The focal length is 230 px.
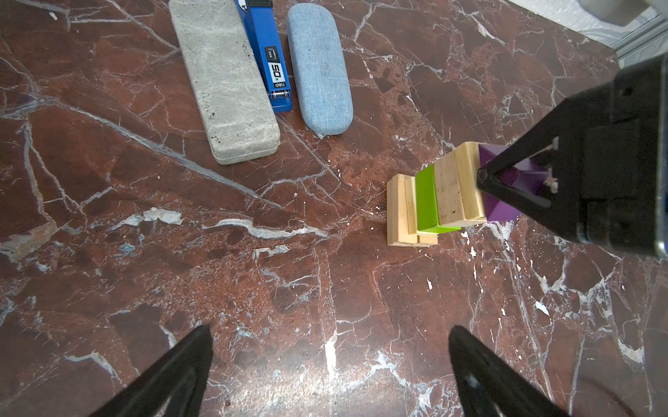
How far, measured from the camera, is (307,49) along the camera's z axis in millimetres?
265

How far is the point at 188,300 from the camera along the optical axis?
21.4cm

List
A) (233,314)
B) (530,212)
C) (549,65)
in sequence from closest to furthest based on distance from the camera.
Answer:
(530,212) → (233,314) → (549,65)

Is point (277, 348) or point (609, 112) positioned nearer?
point (609, 112)

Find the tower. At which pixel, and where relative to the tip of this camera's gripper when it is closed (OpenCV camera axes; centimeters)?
(446, 191), offset (10.5, -6.5, 12.0)

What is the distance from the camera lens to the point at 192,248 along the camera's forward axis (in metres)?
0.223

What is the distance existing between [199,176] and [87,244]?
10.3 centimetres

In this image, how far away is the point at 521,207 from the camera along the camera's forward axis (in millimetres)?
145

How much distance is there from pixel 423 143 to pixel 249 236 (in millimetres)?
259

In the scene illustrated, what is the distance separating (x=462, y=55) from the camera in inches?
15.78

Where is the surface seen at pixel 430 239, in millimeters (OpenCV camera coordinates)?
(112, 34, 269)

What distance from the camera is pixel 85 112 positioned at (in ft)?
0.726

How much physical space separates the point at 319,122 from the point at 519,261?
339mm

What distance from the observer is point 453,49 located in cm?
39.7

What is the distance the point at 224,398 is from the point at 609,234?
0.922ft

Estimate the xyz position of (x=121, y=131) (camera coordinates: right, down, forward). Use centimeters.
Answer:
(-20.5, -6.9, 22.6)

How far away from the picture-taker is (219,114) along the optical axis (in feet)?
0.728

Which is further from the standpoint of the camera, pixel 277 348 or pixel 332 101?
pixel 332 101
